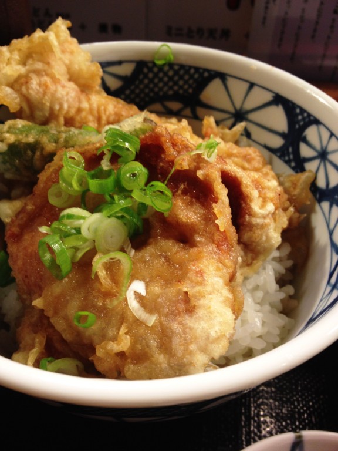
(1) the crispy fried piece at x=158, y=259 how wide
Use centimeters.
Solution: 8.2 centimeters.
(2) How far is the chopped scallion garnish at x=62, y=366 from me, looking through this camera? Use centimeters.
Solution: 19.7 centimeters.
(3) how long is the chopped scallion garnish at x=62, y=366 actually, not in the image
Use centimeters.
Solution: 1.4 centimeters.
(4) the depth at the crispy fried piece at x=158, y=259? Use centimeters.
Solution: 20.1 centimeters.
